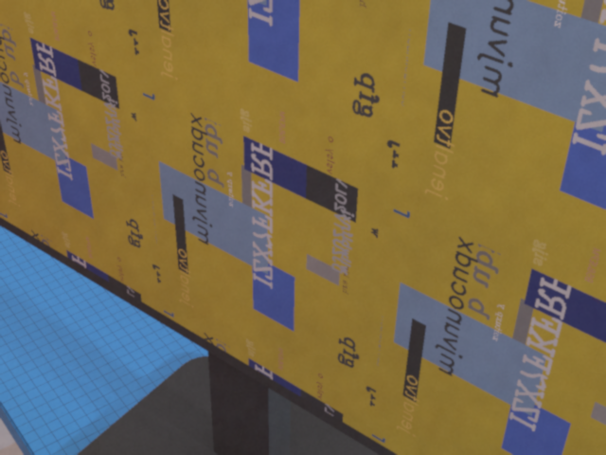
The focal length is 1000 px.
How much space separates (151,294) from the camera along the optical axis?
2.272ft

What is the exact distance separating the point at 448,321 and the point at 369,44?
153mm

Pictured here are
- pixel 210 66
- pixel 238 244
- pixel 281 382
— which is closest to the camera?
pixel 210 66

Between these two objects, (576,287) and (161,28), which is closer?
(576,287)

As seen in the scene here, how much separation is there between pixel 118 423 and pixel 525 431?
1.248 ft

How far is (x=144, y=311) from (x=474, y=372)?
10.90 inches

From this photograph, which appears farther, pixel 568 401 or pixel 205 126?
pixel 205 126

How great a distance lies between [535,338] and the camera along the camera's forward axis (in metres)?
0.486

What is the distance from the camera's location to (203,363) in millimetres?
846

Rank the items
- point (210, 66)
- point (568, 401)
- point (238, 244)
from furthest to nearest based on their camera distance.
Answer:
point (238, 244) > point (210, 66) > point (568, 401)

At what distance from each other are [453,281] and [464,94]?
10.6 centimetres

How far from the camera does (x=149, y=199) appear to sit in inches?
25.00

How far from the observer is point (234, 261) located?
611 millimetres

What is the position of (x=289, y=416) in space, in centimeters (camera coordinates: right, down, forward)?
(-1.0, 13.8, 72.6)

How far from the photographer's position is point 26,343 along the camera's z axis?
0.874m

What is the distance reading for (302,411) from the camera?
0.807 metres

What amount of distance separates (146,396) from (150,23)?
370 millimetres

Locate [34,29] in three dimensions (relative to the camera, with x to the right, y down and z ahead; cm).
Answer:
(-16.7, -12.3, 61.9)

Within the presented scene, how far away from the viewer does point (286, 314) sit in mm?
605

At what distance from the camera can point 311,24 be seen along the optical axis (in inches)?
18.64

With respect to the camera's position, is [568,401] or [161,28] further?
[161,28]

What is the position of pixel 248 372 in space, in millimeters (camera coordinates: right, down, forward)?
(-36, 96, 666)

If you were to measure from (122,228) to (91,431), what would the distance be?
0.694 ft
